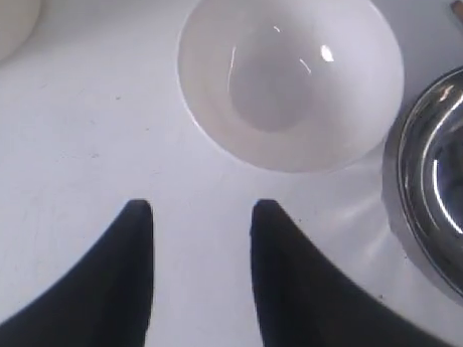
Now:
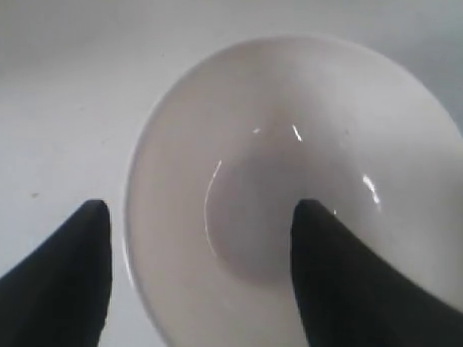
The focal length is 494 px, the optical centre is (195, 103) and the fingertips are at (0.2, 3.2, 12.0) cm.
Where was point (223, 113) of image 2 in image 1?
[228, 20]
